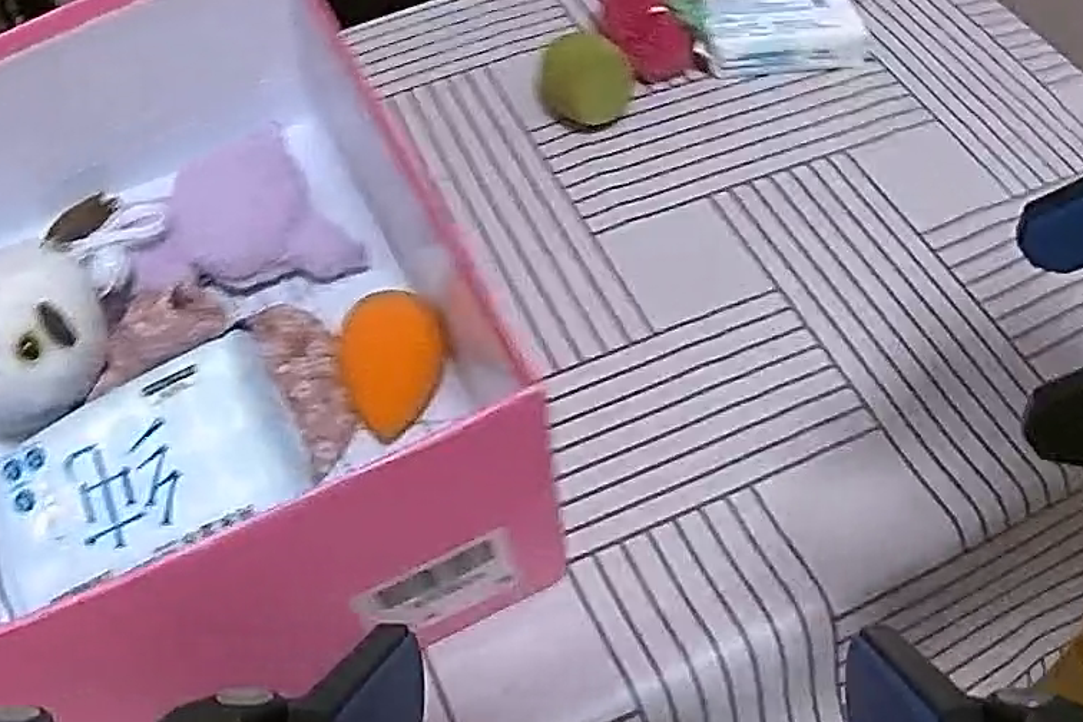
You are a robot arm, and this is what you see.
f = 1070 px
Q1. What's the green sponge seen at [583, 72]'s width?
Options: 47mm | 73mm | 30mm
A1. 47mm

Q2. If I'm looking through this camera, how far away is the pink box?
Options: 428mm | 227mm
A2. 428mm

